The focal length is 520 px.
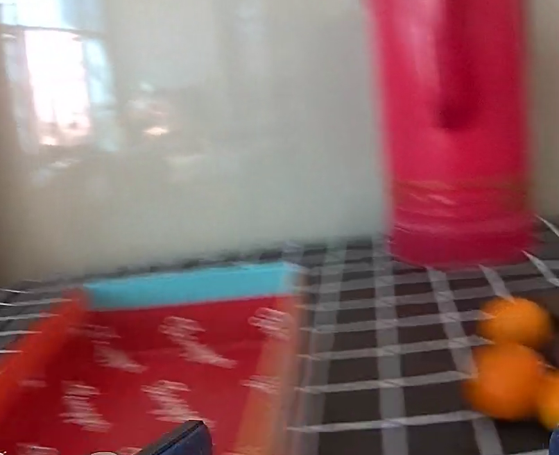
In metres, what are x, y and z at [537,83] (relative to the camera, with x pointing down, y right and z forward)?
(-0.167, 0.274, 0.506)

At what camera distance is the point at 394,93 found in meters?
0.423

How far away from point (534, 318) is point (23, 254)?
0.627 meters

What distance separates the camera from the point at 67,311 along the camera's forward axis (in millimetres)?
334

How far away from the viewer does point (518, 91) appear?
401mm

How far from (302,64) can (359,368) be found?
35.7 centimetres

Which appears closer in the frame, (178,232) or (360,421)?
(360,421)

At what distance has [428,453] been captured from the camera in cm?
21.8

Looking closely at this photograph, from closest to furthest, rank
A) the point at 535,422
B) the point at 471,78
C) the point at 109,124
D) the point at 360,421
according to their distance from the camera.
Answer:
the point at 535,422 < the point at 360,421 < the point at 471,78 < the point at 109,124

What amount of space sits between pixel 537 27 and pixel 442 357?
403mm

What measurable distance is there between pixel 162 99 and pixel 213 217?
150mm

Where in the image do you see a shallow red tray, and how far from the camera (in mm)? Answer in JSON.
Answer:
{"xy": [161, 369], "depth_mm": 338}

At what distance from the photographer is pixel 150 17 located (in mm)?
556

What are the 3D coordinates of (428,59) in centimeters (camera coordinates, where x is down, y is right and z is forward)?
(-13.2, 10.8, 37.3)

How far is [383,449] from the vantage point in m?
0.228

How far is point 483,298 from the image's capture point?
361 millimetres

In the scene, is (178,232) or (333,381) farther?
(178,232)

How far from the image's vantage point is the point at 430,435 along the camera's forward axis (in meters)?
0.230
